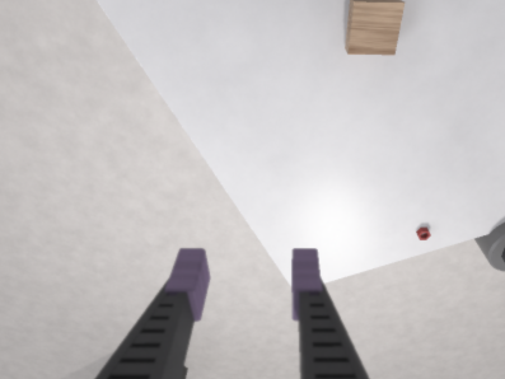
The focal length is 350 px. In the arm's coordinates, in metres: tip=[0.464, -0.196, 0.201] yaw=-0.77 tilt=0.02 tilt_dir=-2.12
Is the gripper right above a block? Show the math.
Block: at (373, 26)
Spot straight below the gripper: (270, 62)
Gap right in the picture ≈ 0.090 m
Gap up in the picture ≈ 0.035 m
Picture right, in the arm's axes = (cos(yaw), sin(yaw)) = (cos(-0.77), sin(-0.77)) = (0.718, -0.696)
Picture up, in the arm's axes = (-sin(yaw), cos(yaw)) = (0.696, 0.718)
Move = gap right · picture right + gap up · picture up = 0.090 · (0.718, -0.696) + 0.035 · (0.696, 0.718) = (0.089, -0.038) m
Goal = tip + move = (0.464, -0.196) + (0.089, -0.038) = (0.553, -0.234) m
Distance to move = √(0.089² + (-0.038)²) = 0.097 m
Lined up (within 0.02 m)? 0.097 ≥ 0.02, so no
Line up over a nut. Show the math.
Nut: at (421, 234)
Spot straight below the gripper: (270, 62)
Gap right in the picture ≈ 0.200 m
Gap up in the picture ≈ -0.224 m
Picture right, in the arm's axes = (cos(yaw), sin(yaw)) = (cos(-0.77), sin(-0.77)) = (0.718, -0.696)
Picture up, in the arm's axes = (-sin(yaw), cos(yaw)) = (0.696, 0.718)
Move = gap right · picture right + gap up · picture up = 0.200 · (0.718, -0.696) + (-0.224) · (0.696, 0.718) = (-0.012, -0.300) m
Goal = tip + move = (0.464, -0.196) + (-0.012, -0.300) = (0.452, -0.496) m
Distance to move = √((-0.012)² + (-0.300)²) = 0.300 m
Lined up before the move (within 0.02 m)? 0.300 ≥ 0.02, so no
